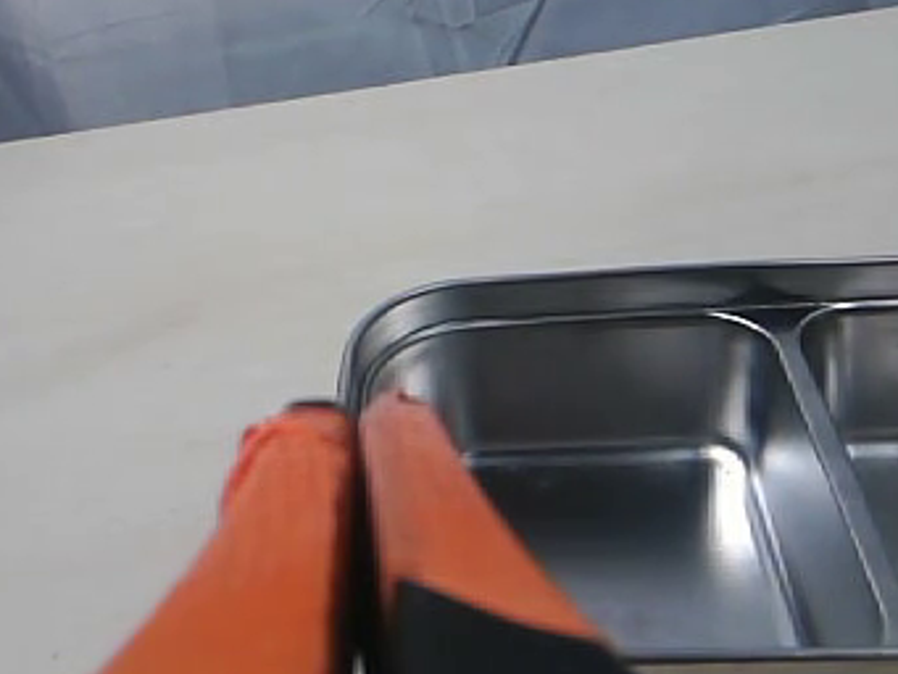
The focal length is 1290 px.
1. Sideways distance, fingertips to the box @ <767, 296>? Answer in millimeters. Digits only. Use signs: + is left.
-130
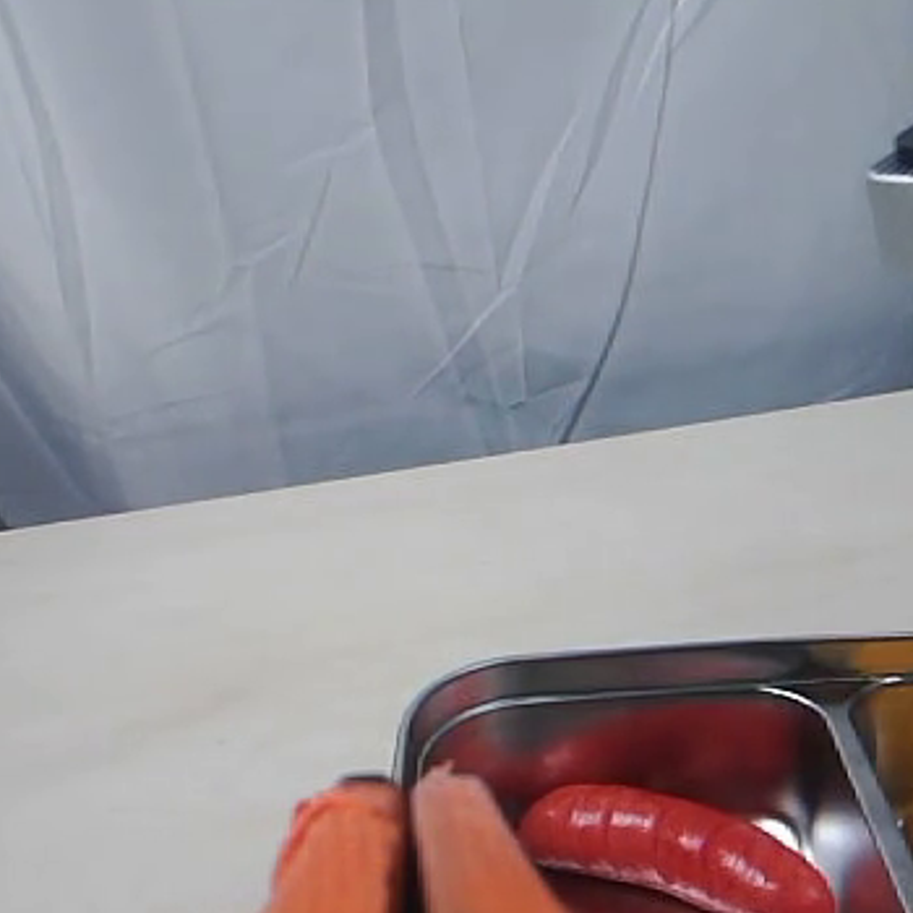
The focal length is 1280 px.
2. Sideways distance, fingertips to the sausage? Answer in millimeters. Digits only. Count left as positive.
-84
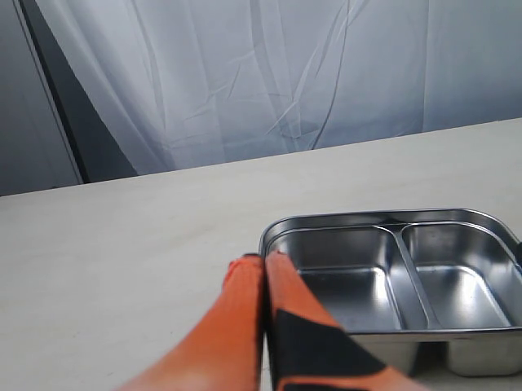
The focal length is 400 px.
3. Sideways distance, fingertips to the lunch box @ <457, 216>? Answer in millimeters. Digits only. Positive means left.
-190
